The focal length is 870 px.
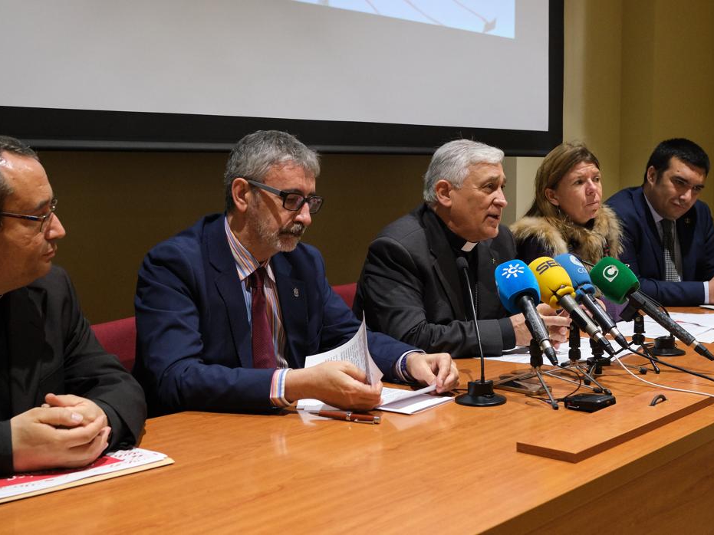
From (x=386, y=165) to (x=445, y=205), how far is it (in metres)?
0.98

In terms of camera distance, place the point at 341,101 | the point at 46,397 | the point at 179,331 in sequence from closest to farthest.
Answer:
the point at 46,397
the point at 179,331
the point at 341,101

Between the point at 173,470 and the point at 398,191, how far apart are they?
2.53 metres

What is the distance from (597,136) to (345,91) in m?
2.42

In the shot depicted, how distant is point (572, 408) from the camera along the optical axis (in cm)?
201

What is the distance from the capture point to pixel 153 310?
218 centimetres

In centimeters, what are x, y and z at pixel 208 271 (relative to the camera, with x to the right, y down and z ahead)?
(-40, 1, 232)

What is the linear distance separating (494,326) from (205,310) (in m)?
0.90

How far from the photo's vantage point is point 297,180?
7.96 feet

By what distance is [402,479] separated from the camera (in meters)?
1.54

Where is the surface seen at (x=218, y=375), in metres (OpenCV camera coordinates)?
(-0.32, 0.25, 2.00)

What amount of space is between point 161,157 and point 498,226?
1228 mm

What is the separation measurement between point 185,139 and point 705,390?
1.75m

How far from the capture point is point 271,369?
7.44 ft

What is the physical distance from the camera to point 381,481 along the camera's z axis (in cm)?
153

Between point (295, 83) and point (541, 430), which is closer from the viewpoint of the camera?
point (541, 430)

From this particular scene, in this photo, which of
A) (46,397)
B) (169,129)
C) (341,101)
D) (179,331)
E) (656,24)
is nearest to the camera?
(46,397)

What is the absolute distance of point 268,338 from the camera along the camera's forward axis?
2.40 m

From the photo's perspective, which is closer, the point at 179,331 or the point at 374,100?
the point at 179,331

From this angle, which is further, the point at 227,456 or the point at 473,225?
the point at 473,225

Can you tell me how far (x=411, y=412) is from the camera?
1.99 metres

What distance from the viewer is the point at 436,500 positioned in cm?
144

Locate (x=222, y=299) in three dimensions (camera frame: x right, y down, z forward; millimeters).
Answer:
(-362, 85, 2310)
